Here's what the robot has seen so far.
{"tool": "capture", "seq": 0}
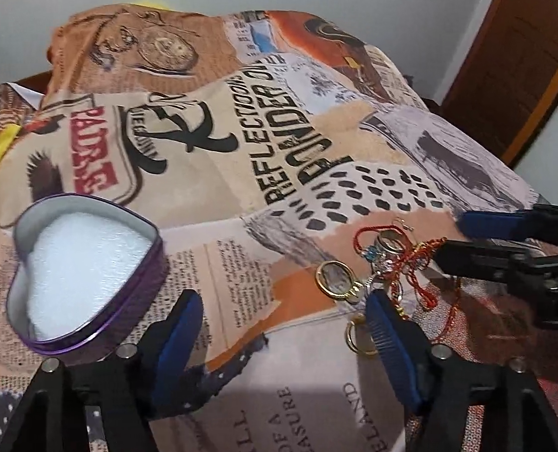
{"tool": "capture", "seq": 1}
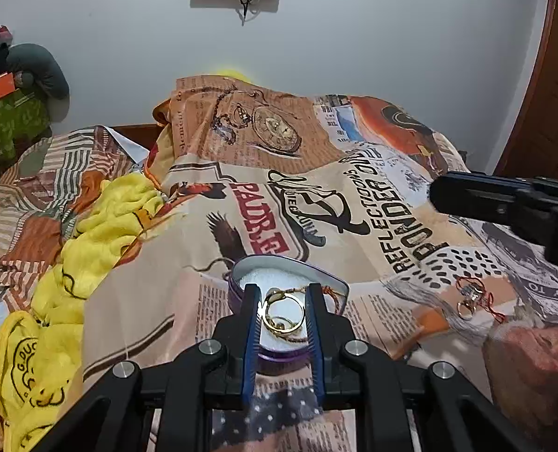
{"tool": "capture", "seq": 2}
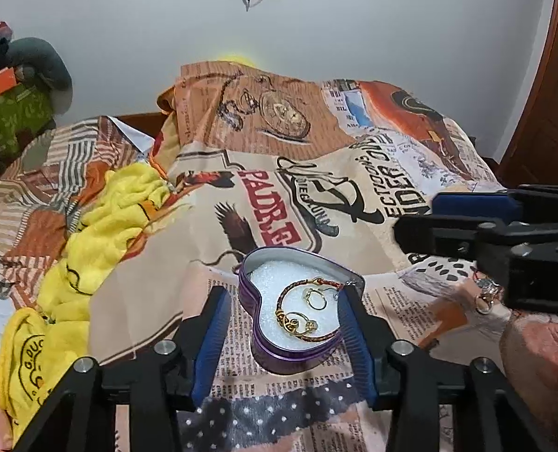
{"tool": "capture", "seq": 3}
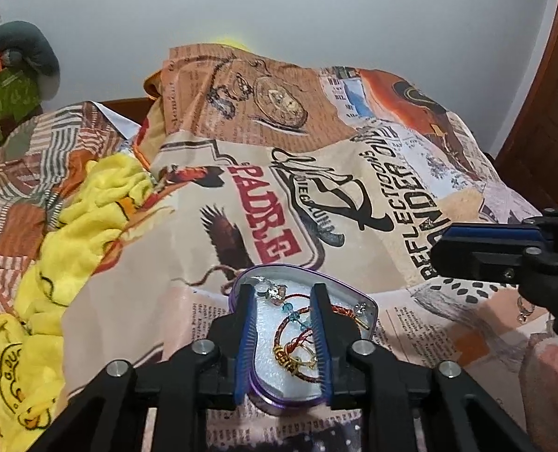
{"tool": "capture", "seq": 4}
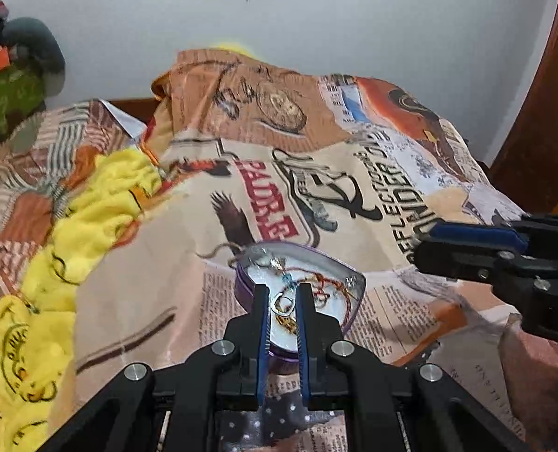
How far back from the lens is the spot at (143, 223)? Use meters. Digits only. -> 0.253
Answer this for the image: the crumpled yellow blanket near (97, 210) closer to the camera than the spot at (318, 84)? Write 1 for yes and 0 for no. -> 1
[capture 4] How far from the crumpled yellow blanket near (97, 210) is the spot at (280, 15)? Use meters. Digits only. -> 1.276
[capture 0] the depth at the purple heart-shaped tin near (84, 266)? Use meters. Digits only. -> 0.131
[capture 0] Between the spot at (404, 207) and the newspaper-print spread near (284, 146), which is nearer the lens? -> spot at (404, 207)
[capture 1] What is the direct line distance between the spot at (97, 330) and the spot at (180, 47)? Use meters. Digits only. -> 1.365
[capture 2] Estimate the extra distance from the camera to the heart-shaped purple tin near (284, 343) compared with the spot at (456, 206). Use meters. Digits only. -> 0.052
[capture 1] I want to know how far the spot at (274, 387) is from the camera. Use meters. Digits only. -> 0.188
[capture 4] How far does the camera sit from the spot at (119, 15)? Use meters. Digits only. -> 0.923
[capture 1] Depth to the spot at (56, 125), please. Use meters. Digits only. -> 1.217
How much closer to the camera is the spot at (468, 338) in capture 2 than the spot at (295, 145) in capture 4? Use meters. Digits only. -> 0.365
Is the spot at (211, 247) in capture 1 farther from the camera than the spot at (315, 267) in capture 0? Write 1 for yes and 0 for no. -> 1
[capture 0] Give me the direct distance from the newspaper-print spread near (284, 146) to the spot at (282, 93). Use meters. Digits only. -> 0.105
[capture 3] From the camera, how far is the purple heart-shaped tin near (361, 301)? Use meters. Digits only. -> 0.193
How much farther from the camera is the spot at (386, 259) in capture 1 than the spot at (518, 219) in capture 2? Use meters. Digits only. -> 0.198
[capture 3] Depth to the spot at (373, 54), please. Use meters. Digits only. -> 1.256
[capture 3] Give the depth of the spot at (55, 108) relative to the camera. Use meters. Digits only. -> 1.129
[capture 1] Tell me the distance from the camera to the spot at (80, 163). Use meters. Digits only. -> 0.716
